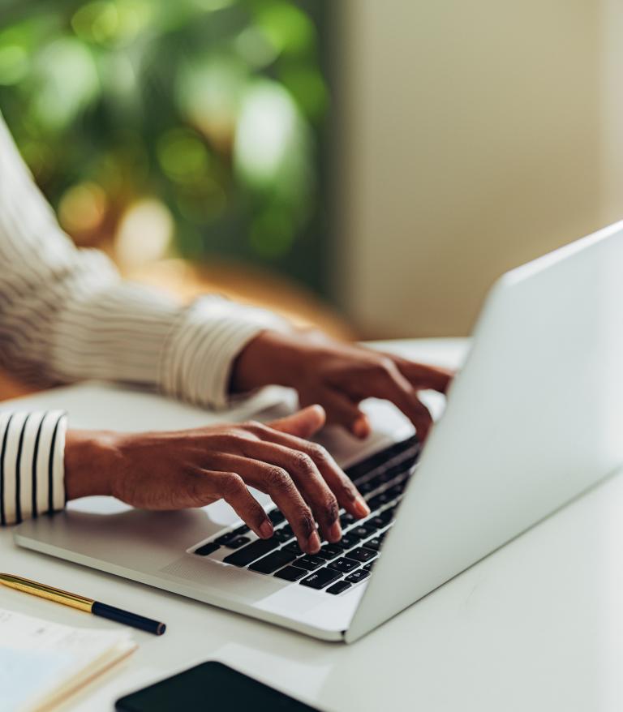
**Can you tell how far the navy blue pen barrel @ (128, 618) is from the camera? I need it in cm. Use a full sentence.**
The navy blue pen barrel @ (128, 618) lies at roughly 94.8 centimeters from the camera.

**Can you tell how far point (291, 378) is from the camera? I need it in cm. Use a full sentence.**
Point (291, 378) lies at roughly 137.8 centimeters from the camera.

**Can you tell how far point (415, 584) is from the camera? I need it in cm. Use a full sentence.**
Point (415, 584) lies at roughly 95.6 centimeters from the camera.

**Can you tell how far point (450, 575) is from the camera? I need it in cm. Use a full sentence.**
Point (450, 575) lies at roughly 100.1 centimeters from the camera.

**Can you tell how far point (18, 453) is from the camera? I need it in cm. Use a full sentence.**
Point (18, 453) lies at roughly 112.8 centimeters from the camera.

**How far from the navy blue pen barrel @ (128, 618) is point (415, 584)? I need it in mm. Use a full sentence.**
The actual distance between point (415, 584) and the navy blue pen barrel @ (128, 618) is close to 183 millimeters.

